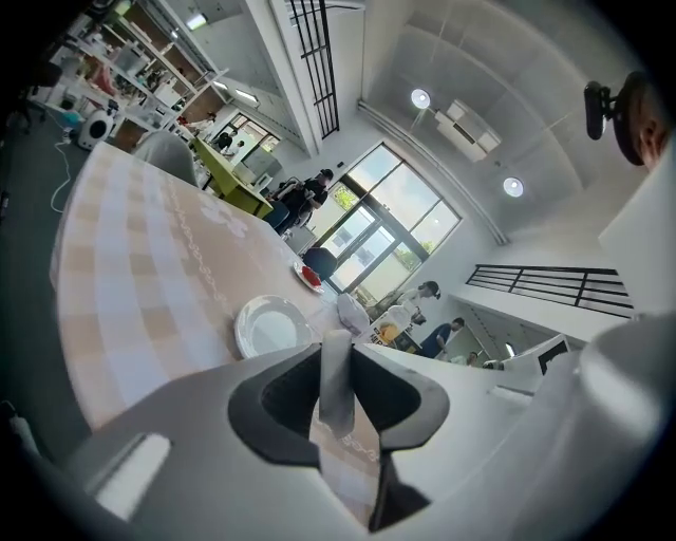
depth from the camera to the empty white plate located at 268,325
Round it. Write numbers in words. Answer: Twenty-two centimetres
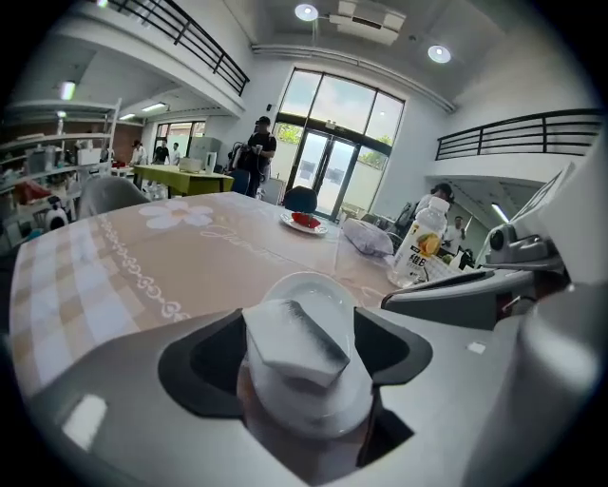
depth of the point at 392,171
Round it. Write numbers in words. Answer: Three hundred forty-two centimetres
